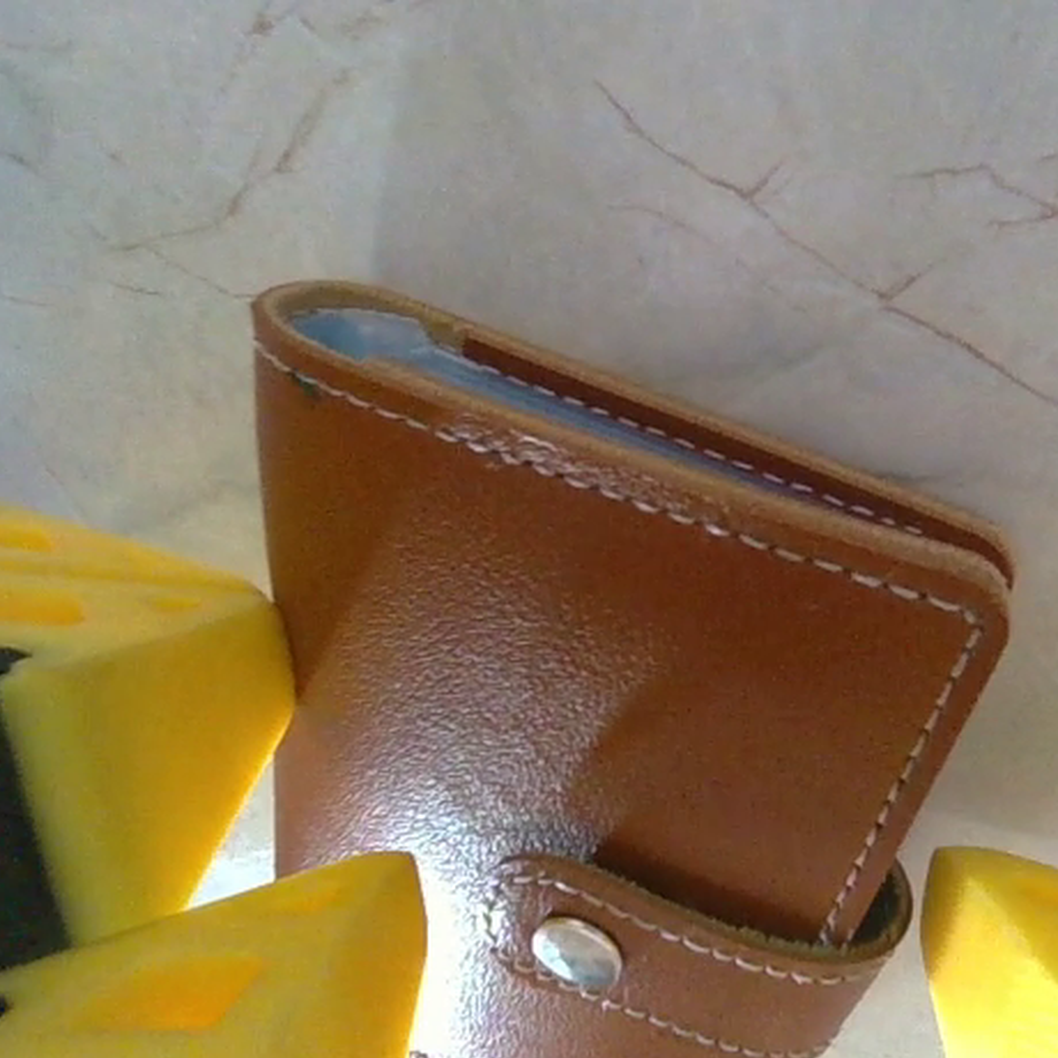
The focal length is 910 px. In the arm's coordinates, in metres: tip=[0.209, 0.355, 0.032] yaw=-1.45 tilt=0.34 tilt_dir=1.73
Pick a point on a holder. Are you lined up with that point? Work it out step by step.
Holder: pixel (622, 668)
Going straight down, the gripper lands at: (670, 896)
Offset right in the image ~ -0.005 m
Offset up in the image ~ 0.028 m
Image right, in the arm's axes = (cos(yaw), sin(yaw)) = (cos(-1.45), sin(-1.45)) = (0.121, -0.993)
Image up, in the arm's axes = (-sin(yaw), cos(yaw)) = (0.993, 0.121)
Move = offset right * image right + offset up * image up = -0.005 * (0.121, -0.993) + 0.028 * (0.993, 0.121) = (0.027, 0.008) m
Goal = tip + move = (0.209, 0.355) + (0.027, 0.008) = (0.236, 0.363) m
Distance to move = sqrt(0.027**2 + 0.008**2) = 0.028 m
Lined up (within 0.02 m)? 0.028 >= 0.02, so no
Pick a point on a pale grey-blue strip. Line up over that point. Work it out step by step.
Pale grey-blue strip: pixel (415, 346)
Going straight down, the gripper lands at: (670, 896)
Offset right in the image ~ -0.030 m
Offset up in the image ~ 0.052 m
Image right, in the arm's axes = (cos(yaw), sin(yaw)) = (cos(-1.45), sin(-1.45)) = (0.121, -0.993)
Image up, in the arm's axes = (-sin(yaw), cos(yaw)) = (0.993, 0.121)
Move = offset right * image right + offset up * image up = -0.030 * (0.121, -0.993) + 0.052 * (0.993, 0.121) = (0.048, 0.036) m
Goal = tip + move = (0.209, 0.355) + (0.048, 0.036) = (0.257, 0.391) m
Distance to move = sqrt(0.048**2 + 0.036**2) = 0.060 m
Lined up before moving (within 0.02 m)? 0.060 >= 0.02, so no
